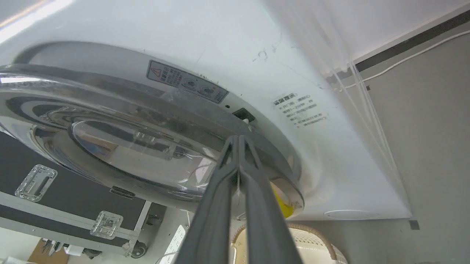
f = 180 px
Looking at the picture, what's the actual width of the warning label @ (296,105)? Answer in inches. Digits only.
1.1
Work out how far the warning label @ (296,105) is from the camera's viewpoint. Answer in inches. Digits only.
6.1
